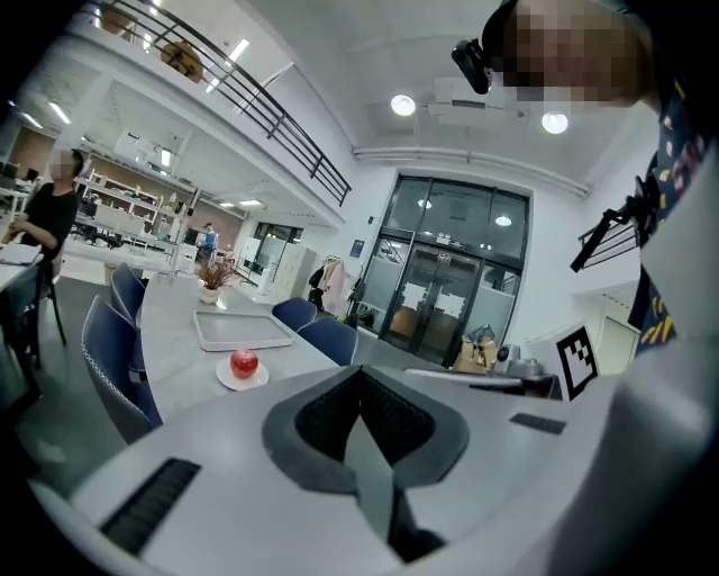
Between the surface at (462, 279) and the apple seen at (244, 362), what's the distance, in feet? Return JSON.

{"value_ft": 12.9}

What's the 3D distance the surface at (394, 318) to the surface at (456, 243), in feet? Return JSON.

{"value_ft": 7.3}

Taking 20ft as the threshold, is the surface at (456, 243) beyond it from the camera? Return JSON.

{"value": false}

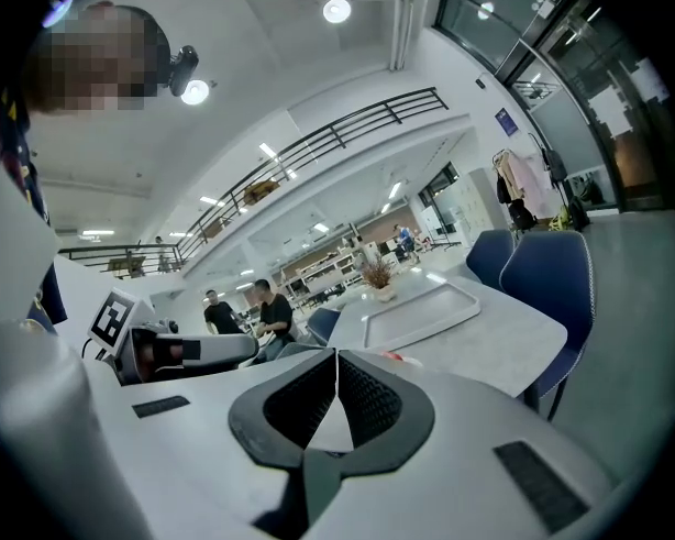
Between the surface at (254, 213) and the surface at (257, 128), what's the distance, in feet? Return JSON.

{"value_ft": 7.8}

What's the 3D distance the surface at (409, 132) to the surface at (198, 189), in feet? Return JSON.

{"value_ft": 21.5}

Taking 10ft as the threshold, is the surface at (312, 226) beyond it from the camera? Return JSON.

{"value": true}

